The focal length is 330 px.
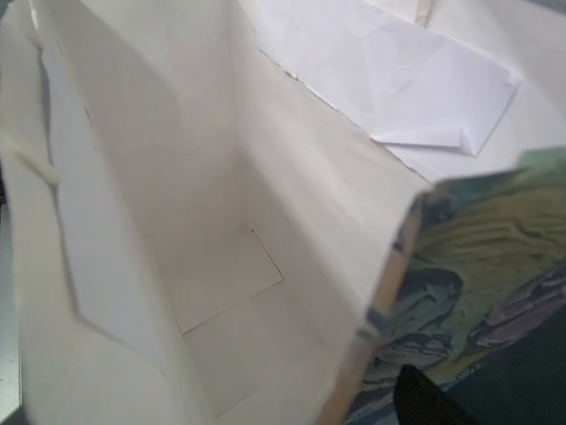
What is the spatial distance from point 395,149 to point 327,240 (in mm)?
102

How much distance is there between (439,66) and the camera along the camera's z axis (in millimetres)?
127

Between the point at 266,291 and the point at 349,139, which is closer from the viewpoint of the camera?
the point at 349,139

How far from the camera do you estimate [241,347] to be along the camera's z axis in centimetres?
30.3

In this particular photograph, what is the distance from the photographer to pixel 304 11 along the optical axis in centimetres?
16.4

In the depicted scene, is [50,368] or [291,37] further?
[291,37]

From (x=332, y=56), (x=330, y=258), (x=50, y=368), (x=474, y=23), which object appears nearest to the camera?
(x=50, y=368)

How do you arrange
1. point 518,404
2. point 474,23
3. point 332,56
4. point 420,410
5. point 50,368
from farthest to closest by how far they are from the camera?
point 518,404
point 332,56
point 474,23
point 420,410
point 50,368

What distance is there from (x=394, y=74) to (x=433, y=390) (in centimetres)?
10.8

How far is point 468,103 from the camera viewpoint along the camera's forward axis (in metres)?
0.123

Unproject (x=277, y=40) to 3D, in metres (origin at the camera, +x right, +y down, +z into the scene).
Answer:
(-0.004, -0.091, 0.185)

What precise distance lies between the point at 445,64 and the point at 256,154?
16.1 cm

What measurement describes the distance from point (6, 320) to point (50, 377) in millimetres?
333

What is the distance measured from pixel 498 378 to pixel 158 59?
34.9 centimetres

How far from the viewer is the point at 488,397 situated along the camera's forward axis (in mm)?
298

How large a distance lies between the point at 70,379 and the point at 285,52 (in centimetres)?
17.4

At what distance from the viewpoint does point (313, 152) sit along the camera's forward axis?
20.8cm

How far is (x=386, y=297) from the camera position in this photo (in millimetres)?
67

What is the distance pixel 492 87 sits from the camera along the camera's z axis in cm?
11.6

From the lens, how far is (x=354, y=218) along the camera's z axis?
20.2 centimetres

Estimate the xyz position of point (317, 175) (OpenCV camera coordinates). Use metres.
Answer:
(0.021, -0.022, 0.216)

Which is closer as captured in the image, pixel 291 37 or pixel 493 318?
pixel 493 318

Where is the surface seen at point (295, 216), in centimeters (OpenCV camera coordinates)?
(0.8, 0.2, 26.8)
